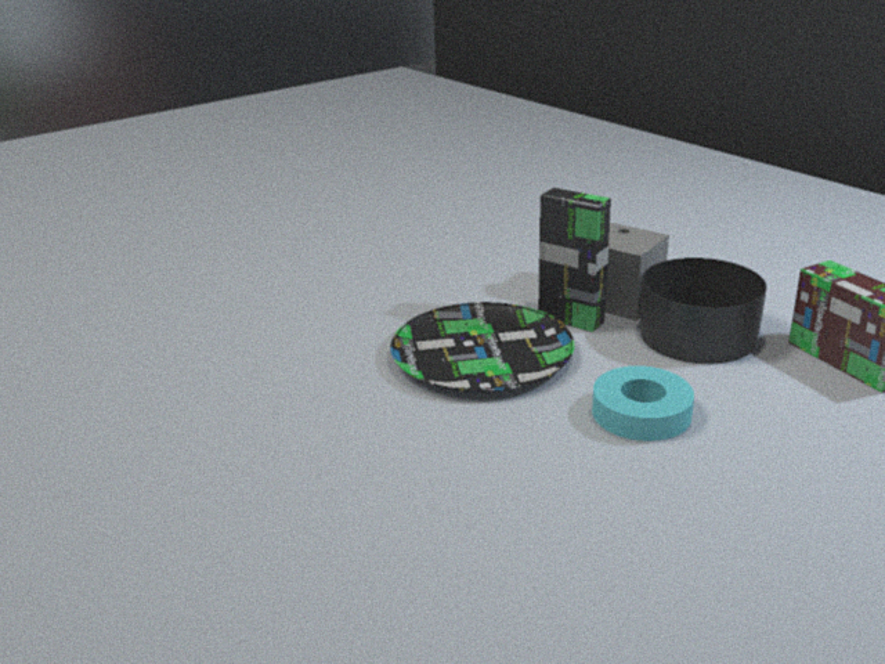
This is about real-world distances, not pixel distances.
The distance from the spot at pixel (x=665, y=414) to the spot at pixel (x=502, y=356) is 6.2 inches.
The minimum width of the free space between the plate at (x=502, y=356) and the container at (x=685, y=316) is 2.3 inches.
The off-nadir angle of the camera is 62 deg.
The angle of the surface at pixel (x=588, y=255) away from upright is 0 deg.
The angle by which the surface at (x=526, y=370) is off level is 1 deg.
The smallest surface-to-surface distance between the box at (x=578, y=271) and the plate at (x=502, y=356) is 0.2 inches.
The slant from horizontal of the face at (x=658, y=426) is 90 deg.
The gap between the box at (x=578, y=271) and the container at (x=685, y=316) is 1.2 inches.
